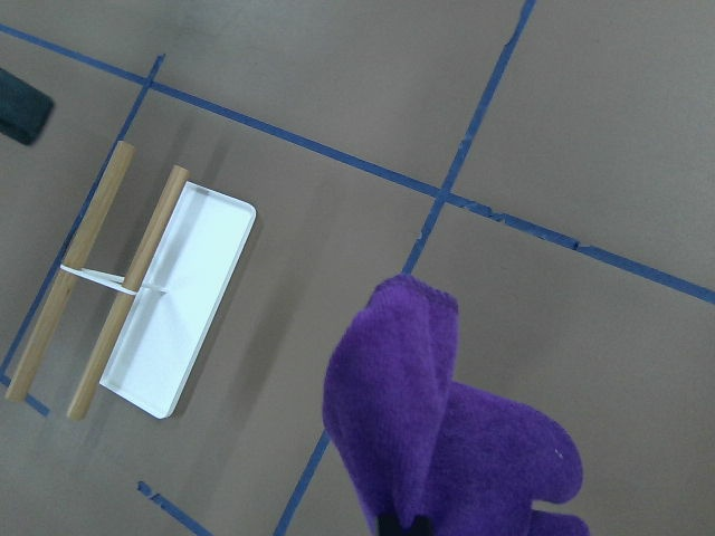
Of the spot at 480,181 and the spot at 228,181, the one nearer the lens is the spot at 480,181.
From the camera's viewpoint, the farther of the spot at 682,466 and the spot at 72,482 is the spot at 72,482.
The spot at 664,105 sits 45 centimeters from the camera.
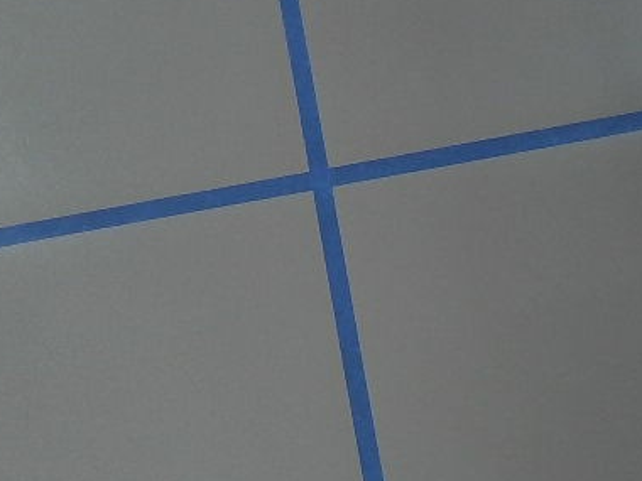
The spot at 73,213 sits 42 centimeters from the camera.
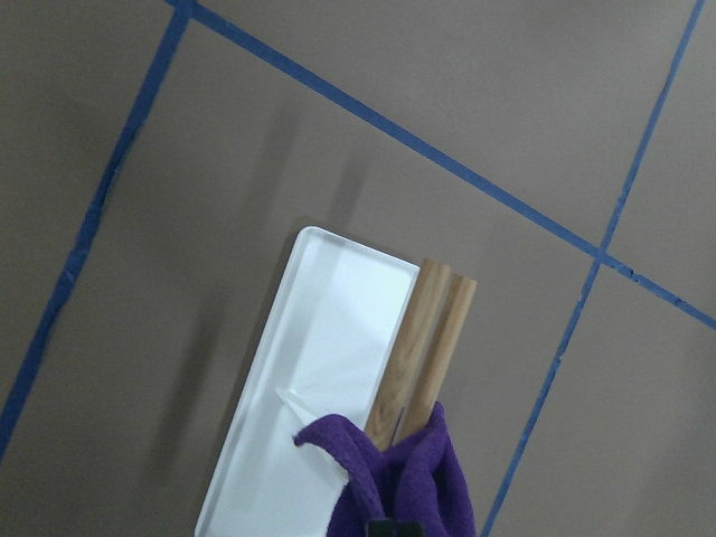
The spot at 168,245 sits 34 centimeters from the camera.
